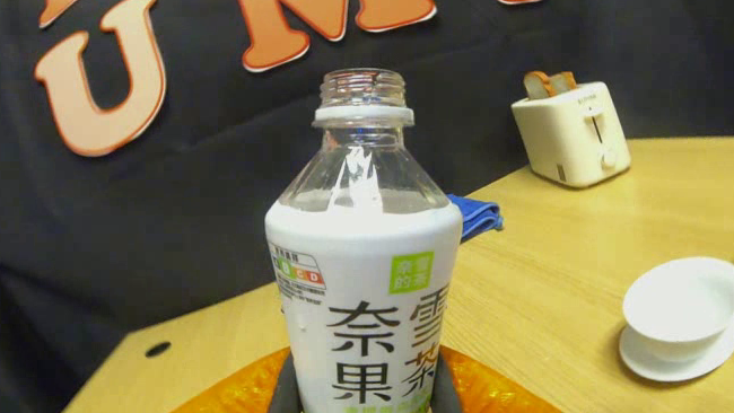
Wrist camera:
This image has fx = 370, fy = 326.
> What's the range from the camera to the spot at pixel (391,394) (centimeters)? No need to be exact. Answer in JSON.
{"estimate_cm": 10}
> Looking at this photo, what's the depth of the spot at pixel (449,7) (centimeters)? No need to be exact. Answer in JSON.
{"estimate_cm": 60}
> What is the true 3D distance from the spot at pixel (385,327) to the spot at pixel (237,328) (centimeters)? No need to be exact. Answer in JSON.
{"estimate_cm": 50}
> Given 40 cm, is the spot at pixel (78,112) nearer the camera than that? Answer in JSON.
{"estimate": false}
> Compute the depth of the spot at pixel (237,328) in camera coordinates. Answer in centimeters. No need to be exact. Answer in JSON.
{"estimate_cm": 51}
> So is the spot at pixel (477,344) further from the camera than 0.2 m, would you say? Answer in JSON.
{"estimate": true}
